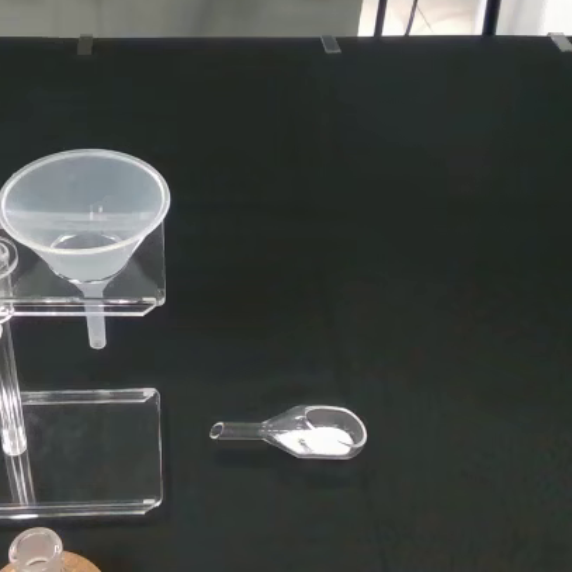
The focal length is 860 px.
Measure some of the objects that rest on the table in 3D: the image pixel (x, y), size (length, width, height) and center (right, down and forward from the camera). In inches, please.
1. clear glass scoop: [314, 432]; [4.0, 1.1, 0.8]; [0.0, 4.0, 23.6] in

